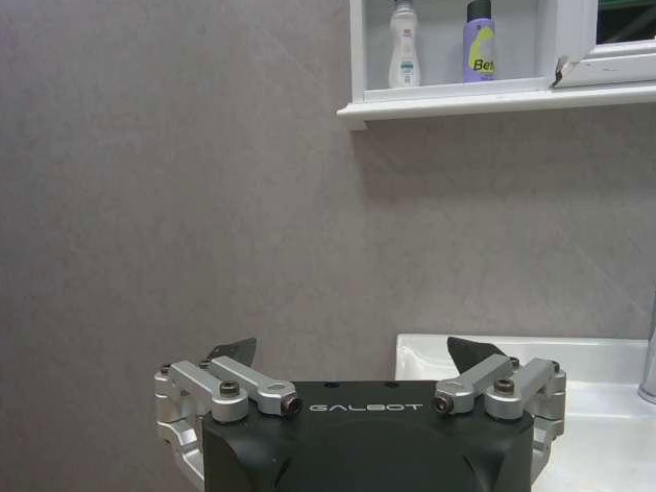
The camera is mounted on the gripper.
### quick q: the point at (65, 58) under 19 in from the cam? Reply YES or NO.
NO.

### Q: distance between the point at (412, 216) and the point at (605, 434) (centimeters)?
About 42.7 cm.

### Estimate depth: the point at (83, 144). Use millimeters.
817 mm.

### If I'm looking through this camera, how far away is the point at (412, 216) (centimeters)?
Close to 70.9 cm.

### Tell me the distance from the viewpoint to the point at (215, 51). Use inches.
I'd estimate 29.3 in.

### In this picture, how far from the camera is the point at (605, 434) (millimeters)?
Around 568 mm.

